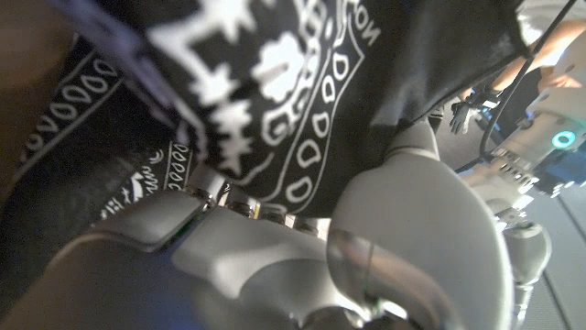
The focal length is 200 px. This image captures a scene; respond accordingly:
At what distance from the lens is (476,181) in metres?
0.26

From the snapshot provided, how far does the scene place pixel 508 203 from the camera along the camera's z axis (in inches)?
9.68

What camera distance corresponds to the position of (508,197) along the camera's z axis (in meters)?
0.24

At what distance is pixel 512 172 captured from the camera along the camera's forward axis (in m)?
0.24
